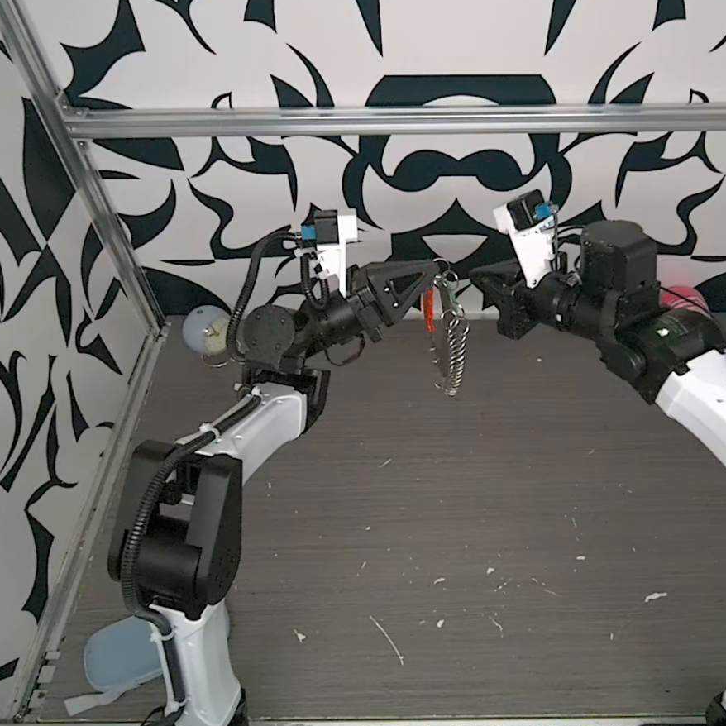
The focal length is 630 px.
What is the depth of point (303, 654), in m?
0.846
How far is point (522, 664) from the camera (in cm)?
83.8
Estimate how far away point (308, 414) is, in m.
0.725
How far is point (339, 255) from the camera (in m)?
0.686
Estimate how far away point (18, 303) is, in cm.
88.1
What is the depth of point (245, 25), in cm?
86.7
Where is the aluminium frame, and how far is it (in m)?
(78, 125), 0.956 m
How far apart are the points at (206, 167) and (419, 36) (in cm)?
40.7
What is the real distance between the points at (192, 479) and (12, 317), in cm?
50.8
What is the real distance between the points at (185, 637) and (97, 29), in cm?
82.1
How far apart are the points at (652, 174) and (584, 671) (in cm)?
79.1
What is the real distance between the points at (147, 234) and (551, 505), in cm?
85.5
